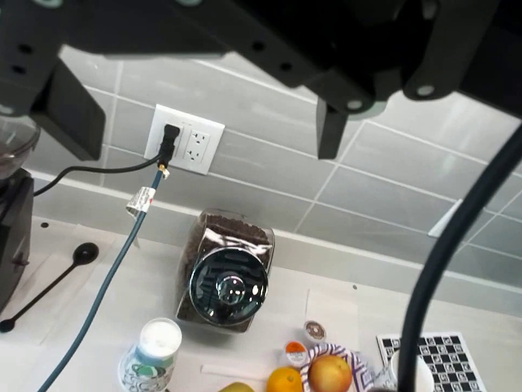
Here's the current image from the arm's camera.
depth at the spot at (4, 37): 8.4 cm
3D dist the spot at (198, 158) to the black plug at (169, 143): 6.6 cm
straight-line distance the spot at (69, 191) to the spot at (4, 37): 73.9 cm
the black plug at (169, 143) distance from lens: 68.9 cm
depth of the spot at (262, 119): 69.0 cm
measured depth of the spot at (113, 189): 76.1 cm
